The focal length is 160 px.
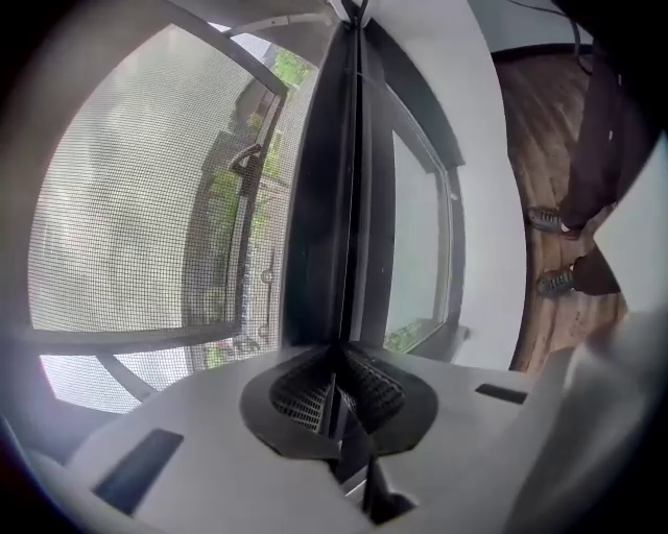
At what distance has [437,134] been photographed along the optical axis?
1.670ft

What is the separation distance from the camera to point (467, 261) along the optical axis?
0.622 metres

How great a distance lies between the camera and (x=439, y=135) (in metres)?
0.511

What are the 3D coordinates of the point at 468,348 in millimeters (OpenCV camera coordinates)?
(635, 393, 553)

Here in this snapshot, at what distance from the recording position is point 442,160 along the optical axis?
66.0cm

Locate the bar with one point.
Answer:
[335,208]

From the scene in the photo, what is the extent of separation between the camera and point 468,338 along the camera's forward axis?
1.852 ft

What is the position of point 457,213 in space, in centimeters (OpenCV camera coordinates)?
(64.6, -27.3, 66.9)

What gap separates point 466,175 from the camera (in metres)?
0.622

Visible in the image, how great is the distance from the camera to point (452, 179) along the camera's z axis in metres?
0.683

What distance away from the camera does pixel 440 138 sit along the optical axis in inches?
20.71
